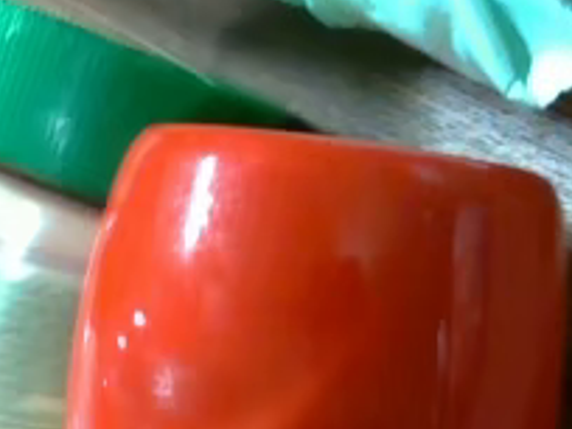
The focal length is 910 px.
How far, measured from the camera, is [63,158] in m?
0.130

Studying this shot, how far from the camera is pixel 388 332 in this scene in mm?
98

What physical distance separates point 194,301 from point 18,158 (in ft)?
0.149

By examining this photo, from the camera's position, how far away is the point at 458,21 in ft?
0.367

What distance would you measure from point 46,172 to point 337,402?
2.31 inches

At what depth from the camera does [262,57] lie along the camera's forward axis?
0.608 feet

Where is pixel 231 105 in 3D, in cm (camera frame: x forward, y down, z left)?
(14.1, -1.6, 0.9)

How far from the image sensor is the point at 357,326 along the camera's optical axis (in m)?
0.097

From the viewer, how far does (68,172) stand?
0.428ft

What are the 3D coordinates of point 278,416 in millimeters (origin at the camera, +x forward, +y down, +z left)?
(97, 22, 1)

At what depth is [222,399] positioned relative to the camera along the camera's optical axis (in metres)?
0.098

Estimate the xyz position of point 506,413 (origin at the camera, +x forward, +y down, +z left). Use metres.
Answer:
(0.105, 0.023, -0.025)

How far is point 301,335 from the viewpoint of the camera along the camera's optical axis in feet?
0.318

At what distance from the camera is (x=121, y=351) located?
0.104m

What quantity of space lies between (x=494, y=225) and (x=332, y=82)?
75mm
